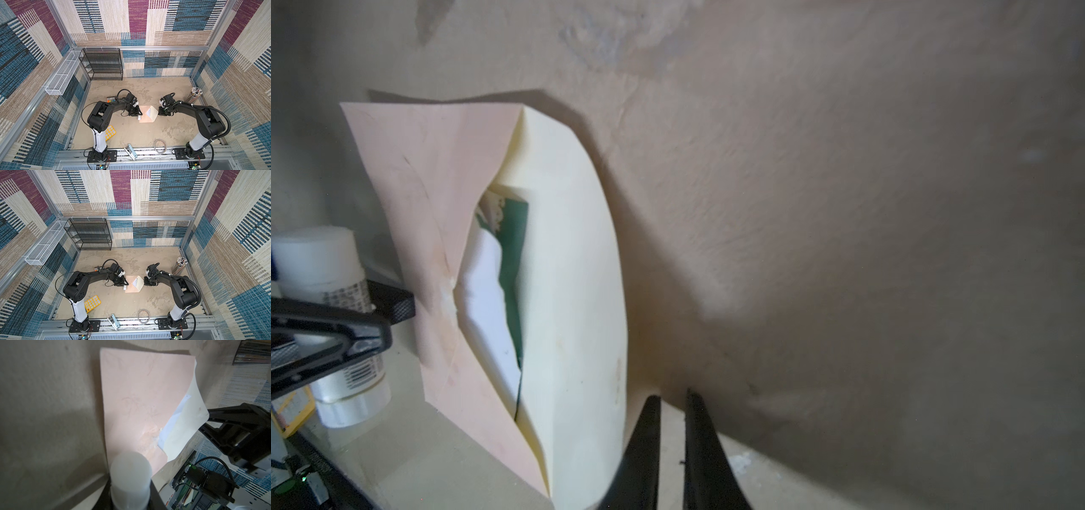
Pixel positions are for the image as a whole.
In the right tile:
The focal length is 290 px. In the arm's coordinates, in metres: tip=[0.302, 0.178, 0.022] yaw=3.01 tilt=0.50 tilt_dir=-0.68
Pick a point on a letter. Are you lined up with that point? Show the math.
Letter: pixel (487, 301)
Going straight down, the gripper lands at: (678, 402)
Error right in the picture ≈ -0.089 m
Error up in the picture ≈ 0.024 m
Picture right, in the arm's axes = (cos(yaw), sin(yaw)) = (cos(3.01), sin(3.01)) = (-0.991, 0.131)
Picture up, in the arm's axes = (-sin(yaw), cos(yaw)) = (-0.131, -0.991)
Move = error right × picture right + error up × picture up = -0.089 × (-0.991, 0.131) + 0.024 × (-0.131, -0.991) = (0.085, -0.035) m
New position = tip + move = (0.302, 0.178) + (0.085, -0.035) = (0.387, 0.143) m
Distance to move = √(0.085² + (-0.035)²) = 0.092 m
Lined up (within 0.02 m)? 0.092 ≥ 0.02, so no
